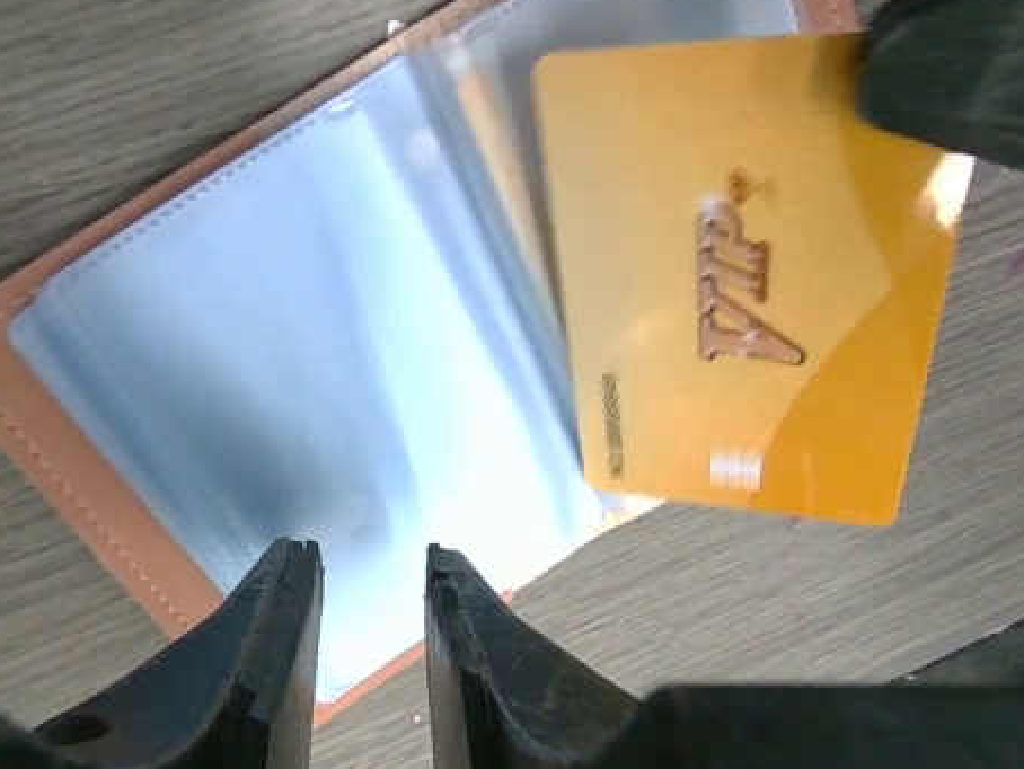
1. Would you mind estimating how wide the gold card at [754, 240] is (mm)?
55 mm
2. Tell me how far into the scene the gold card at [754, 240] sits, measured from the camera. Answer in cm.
Looks like 12.3 cm.
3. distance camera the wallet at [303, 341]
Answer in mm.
The depth is 144 mm.
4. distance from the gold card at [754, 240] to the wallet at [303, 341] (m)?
I get 0.069 m.
